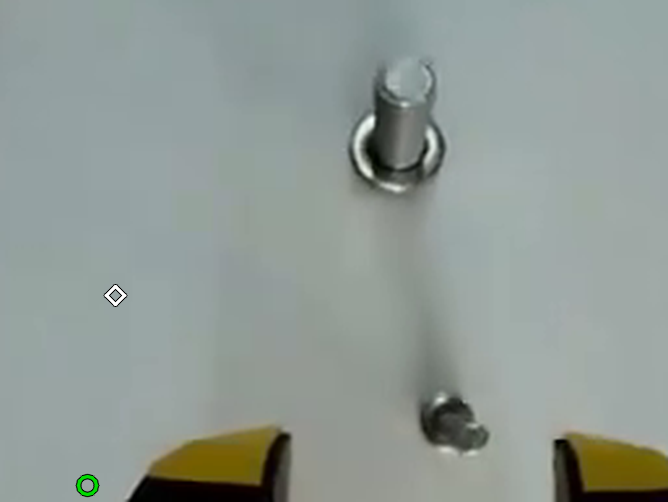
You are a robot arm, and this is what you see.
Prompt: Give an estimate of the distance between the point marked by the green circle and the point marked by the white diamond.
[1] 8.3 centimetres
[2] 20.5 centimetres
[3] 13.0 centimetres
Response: [1] 8.3 centimetres

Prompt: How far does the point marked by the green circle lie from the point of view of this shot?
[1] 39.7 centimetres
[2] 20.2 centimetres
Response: [2] 20.2 centimetres

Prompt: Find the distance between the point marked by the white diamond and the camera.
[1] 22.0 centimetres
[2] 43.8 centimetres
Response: [1] 22.0 centimetres

